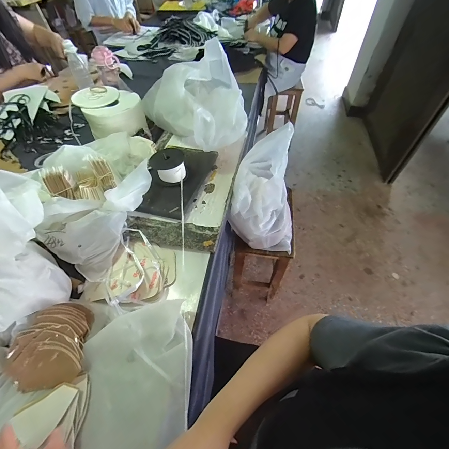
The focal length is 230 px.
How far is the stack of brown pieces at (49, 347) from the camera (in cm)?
40.0
